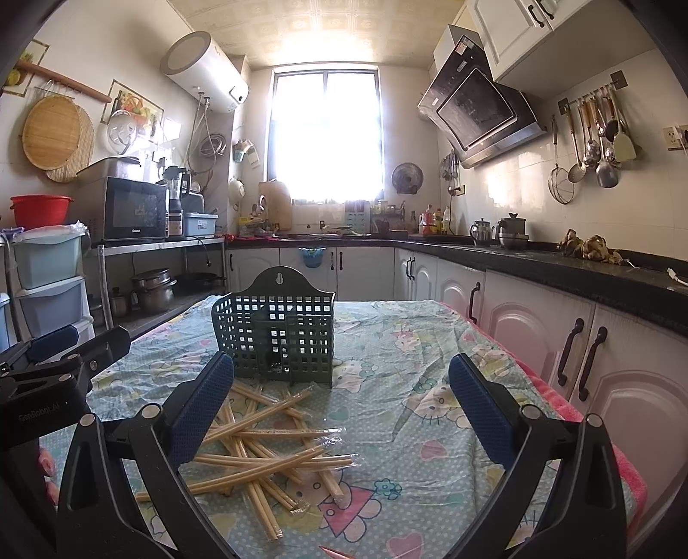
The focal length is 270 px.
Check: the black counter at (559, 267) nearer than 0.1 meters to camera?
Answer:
Nope.
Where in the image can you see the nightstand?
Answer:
Not in frame.
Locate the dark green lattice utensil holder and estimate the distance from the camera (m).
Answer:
(280, 338), 0.35 meters
